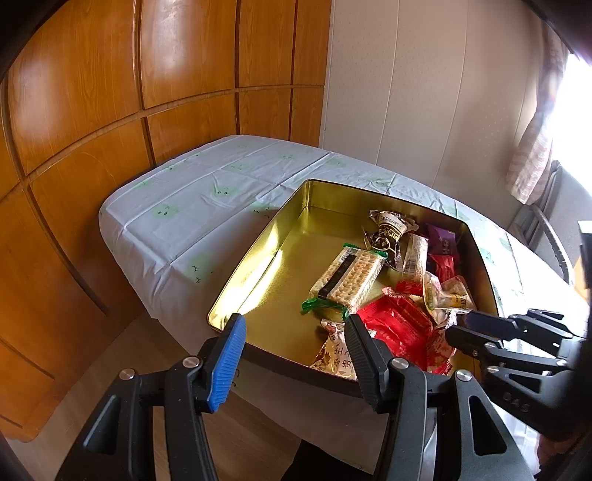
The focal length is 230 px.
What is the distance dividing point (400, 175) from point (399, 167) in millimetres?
901

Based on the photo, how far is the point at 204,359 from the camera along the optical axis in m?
0.077

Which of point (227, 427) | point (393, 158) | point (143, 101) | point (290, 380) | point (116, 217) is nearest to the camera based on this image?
point (290, 380)

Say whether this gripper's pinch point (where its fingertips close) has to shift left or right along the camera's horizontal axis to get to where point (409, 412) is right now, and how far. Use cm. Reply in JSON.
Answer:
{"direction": "right", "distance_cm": 3.3}

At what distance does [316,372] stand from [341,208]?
27.3 cm

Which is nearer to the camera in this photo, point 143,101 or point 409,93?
point 143,101

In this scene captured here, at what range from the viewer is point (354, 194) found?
332mm

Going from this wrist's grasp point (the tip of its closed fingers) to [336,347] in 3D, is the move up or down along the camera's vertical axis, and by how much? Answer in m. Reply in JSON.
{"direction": "down", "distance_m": 0.038}

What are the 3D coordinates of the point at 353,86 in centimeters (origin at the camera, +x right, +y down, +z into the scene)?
(35.4, -103.5, 104.4)

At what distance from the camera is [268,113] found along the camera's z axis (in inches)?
34.57

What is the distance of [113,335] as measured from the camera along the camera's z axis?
633 millimetres

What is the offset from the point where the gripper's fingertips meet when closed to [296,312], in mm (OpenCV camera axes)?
(2, 21, 100)

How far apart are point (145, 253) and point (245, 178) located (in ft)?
0.824

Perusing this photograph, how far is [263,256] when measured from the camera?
258 millimetres

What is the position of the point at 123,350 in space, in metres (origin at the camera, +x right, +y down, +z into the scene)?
(-0.655, 0.354, 0.636)

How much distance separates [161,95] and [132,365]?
898 mm

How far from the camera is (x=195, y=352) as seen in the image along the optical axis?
21.8cm

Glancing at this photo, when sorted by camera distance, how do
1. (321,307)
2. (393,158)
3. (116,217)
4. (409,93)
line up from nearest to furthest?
(321,307), (116,217), (409,93), (393,158)

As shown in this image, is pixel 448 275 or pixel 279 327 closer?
pixel 279 327

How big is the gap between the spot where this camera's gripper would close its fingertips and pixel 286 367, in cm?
5.7

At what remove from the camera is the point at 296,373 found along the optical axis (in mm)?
164

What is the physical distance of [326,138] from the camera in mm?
1378

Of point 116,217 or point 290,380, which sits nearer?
point 290,380

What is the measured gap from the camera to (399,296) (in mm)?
226

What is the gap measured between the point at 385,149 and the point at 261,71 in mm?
872

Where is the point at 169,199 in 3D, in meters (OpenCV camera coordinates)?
(-0.239, -0.113, 0.380)

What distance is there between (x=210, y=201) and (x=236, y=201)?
49 mm
